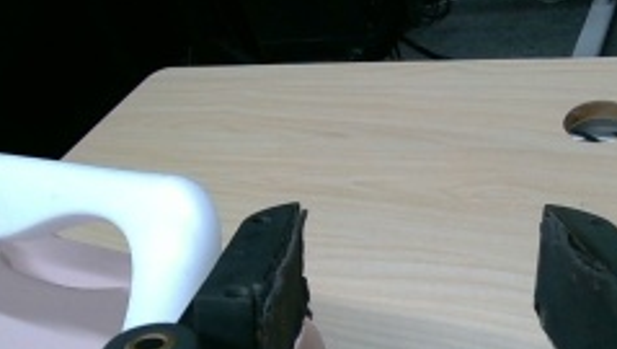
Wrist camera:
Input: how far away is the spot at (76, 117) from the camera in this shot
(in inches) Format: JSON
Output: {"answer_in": 48.1}
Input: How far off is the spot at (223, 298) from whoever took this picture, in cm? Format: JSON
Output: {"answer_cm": 7.3}
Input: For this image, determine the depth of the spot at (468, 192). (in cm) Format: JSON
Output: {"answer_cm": 39.2}
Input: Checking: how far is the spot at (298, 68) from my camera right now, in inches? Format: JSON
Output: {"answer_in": 24.4}
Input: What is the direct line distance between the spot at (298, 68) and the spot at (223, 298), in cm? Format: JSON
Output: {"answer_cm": 56.3}
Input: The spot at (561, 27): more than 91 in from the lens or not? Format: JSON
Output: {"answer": false}
